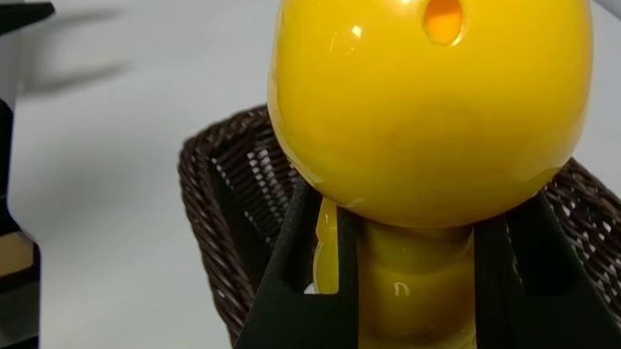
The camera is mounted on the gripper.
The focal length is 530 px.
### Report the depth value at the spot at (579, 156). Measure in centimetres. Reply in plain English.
Relative to the camera, the spot at (579, 156) sits at a depth of 43 centimetres.

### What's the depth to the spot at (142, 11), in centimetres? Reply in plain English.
Relative to the camera, the spot at (142, 11) sits at a depth of 59 centimetres.

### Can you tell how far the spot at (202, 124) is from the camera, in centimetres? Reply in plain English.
Seen from the camera, the spot at (202, 124) lies at a depth of 46 centimetres.

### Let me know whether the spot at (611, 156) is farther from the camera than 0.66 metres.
No.

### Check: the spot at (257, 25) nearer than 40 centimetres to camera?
No.

